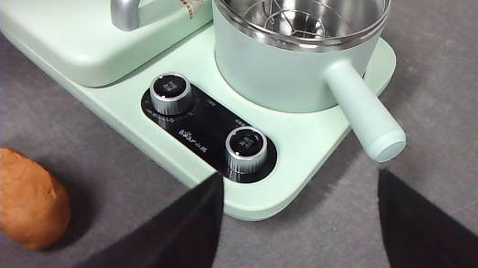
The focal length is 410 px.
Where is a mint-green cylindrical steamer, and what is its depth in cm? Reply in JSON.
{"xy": [316, 40], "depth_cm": 31.5}
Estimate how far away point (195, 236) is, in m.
0.096
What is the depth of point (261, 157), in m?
0.326
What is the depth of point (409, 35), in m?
0.556
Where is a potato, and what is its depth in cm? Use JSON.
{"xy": [33, 219], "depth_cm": 29.9}
